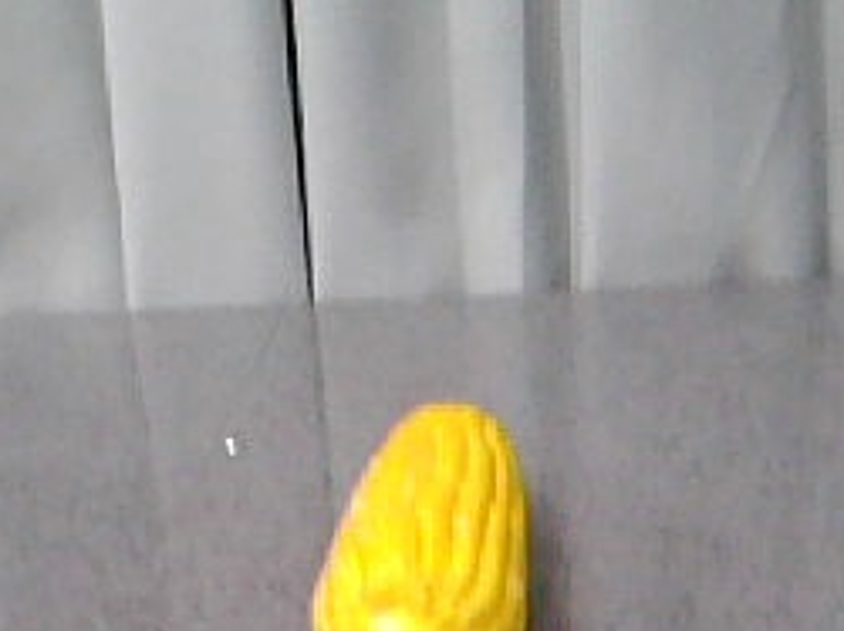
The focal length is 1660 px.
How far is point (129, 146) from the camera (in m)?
0.784
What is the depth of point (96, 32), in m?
0.778
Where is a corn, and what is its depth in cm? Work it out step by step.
Pixel: (423, 571)
Edge pixels: (325, 566), (524, 566)
Span in the image = 524 - 325 = 199 px
True span ≈ 4.9 cm
Distance = focal length · true span / span in the image = 1660 · 4.9 / 199 = 40.9 cm
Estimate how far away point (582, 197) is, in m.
0.775
